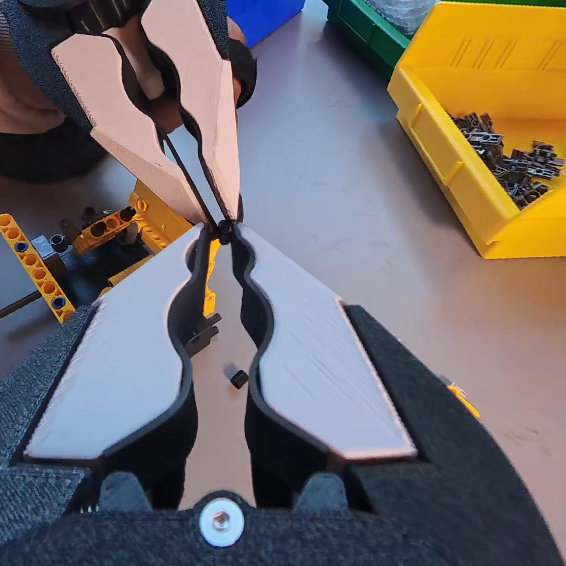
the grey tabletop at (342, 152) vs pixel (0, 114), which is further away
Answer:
grey tabletop at (342, 152)
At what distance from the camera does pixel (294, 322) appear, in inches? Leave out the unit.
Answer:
3.6
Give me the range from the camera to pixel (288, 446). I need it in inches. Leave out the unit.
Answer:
2.8
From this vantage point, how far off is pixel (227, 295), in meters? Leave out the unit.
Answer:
0.261
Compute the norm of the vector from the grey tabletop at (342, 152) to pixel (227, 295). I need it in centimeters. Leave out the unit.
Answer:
19.4
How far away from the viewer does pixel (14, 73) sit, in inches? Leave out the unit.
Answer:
9.6
